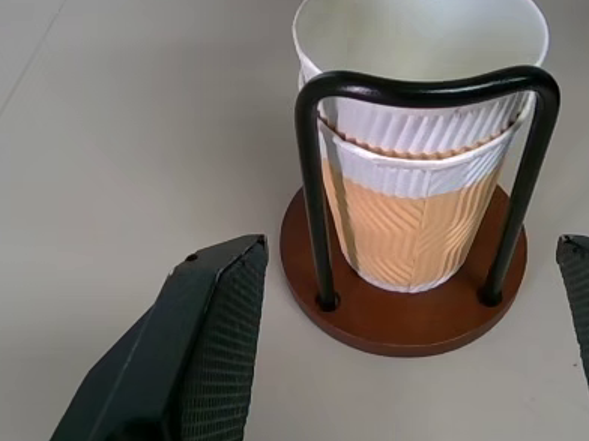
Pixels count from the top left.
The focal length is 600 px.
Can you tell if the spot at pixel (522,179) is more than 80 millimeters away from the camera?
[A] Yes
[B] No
A
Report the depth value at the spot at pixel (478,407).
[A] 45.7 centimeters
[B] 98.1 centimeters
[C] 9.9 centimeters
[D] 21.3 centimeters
D
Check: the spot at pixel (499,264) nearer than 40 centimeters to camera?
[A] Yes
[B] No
A
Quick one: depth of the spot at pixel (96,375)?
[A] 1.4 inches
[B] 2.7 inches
B
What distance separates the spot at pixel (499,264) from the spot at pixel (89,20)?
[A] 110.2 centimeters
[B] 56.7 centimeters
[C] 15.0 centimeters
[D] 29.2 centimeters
D
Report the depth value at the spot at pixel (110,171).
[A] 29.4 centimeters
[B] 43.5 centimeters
A
